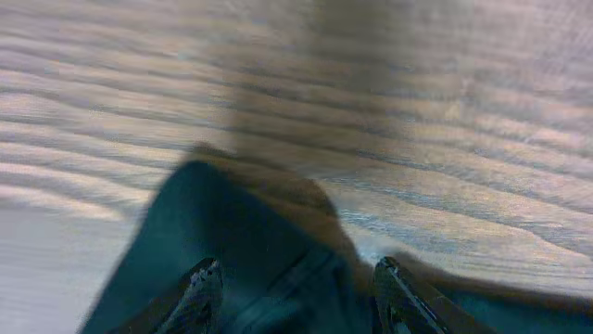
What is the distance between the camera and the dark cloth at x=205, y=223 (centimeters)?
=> 13.7 centimetres
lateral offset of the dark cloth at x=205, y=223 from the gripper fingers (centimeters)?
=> left: 4.2 centimetres
